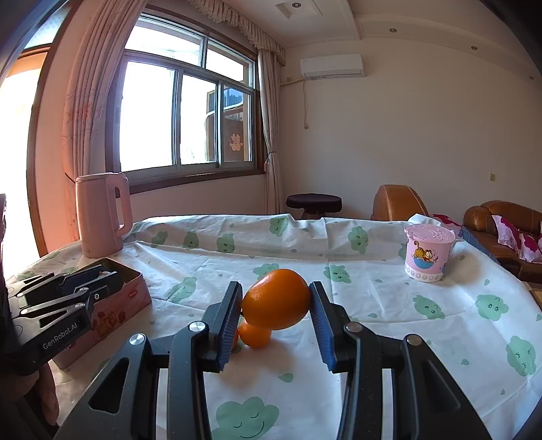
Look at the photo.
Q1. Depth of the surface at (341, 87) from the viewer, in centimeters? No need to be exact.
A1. 198 centimeters

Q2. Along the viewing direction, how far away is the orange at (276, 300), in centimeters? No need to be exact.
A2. 10 centimeters

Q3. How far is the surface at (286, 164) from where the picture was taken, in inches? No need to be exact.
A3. 101 inches

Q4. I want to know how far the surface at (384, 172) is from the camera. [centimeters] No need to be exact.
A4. 208 centimeters

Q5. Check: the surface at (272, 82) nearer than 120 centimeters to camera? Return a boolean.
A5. false

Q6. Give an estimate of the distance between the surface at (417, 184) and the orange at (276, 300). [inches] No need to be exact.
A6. 100 inches

